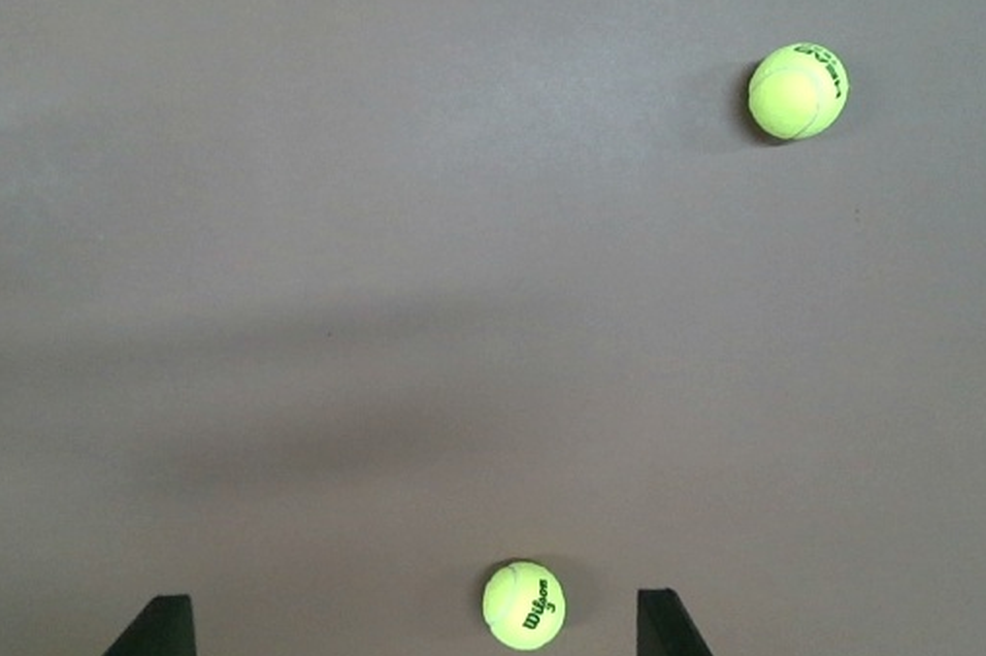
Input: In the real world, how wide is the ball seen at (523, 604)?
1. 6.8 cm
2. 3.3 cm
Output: 1
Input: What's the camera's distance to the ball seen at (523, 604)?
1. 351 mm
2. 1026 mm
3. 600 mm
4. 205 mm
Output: 3
